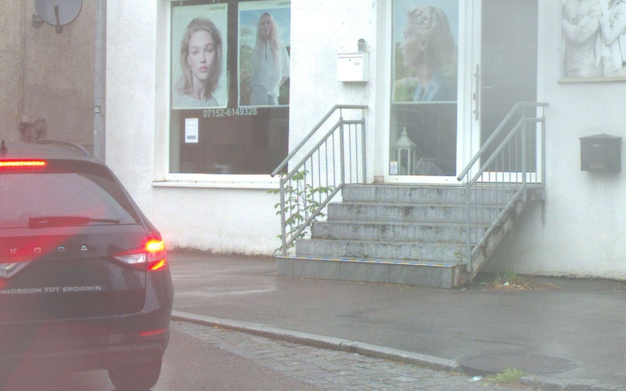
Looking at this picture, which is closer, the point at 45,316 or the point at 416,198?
the point at 45,316

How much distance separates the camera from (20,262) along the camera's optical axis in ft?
26.6

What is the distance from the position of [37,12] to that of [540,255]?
9342 mm

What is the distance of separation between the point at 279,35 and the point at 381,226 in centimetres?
358

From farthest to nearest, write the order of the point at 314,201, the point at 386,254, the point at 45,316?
the point at 314,201, the point at 386,254, the point at 45,316

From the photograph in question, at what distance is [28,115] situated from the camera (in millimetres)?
22430

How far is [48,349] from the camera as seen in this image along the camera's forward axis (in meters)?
8.23

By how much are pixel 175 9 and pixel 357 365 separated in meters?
10.0

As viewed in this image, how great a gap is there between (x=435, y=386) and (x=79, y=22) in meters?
13.4

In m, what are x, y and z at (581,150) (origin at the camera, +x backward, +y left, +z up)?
(-16.14, -2.75, 0.46)

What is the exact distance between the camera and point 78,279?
27.2 ft

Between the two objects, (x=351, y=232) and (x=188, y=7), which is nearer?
(x=351, y=232)

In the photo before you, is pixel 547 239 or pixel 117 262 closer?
pixel 117 262

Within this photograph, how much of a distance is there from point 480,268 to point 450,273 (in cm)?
30

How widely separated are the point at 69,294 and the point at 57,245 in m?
0.26

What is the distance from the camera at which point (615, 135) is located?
52.3 feet

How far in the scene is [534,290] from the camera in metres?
15.2

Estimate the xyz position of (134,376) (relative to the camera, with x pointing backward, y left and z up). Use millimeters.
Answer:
(-8251, 929, -935)

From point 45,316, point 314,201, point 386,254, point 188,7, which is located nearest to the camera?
point 45,316

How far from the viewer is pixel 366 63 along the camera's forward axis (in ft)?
58.0

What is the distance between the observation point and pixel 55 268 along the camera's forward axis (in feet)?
27.0

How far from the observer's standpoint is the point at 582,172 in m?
16.2

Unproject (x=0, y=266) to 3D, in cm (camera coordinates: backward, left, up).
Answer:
(-815, 160, -36)
